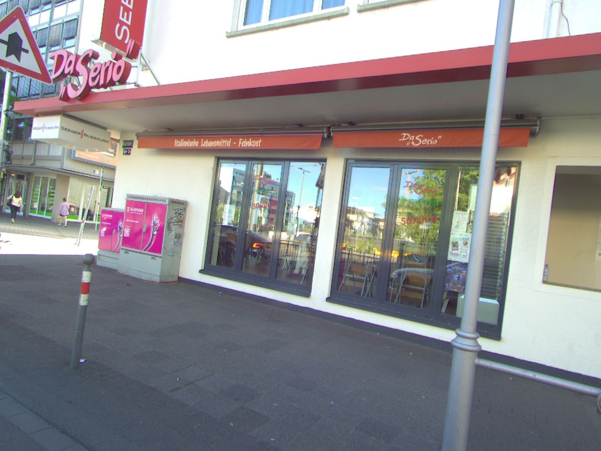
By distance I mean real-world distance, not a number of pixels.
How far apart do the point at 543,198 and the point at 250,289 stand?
5056 mm

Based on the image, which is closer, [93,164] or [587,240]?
[587,240]

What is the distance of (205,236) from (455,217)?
4.96 m

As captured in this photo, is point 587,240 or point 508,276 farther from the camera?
point 587,240

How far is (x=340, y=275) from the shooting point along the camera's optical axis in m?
6.49

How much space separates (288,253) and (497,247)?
20.2 feet

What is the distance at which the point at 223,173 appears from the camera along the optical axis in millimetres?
8183

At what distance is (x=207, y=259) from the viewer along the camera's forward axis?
312 inches

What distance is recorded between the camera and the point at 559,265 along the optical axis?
6421mm

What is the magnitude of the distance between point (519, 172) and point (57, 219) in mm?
24524

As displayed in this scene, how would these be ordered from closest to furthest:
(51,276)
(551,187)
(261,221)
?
(551,187), (51,276), (261,221)

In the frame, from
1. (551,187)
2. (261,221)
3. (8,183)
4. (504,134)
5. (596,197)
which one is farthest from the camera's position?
(8,183)

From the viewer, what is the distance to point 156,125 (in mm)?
8373

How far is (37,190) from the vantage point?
26.4m

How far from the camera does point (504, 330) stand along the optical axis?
4.99 m

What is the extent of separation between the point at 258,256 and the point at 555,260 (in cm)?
783

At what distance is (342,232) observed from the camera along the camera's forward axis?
643cm

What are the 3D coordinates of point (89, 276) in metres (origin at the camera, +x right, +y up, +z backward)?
(-4.30, -1.01, -7.72)

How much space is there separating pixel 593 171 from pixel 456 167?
1.69m

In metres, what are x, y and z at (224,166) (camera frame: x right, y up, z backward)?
(-1.65, 1.24, -8.24)

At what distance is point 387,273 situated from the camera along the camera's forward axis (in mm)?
5942

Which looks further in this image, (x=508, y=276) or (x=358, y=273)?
(x=358, y=273)

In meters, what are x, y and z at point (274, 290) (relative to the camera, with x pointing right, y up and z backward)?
(-0.48, -1.18, -6.98)
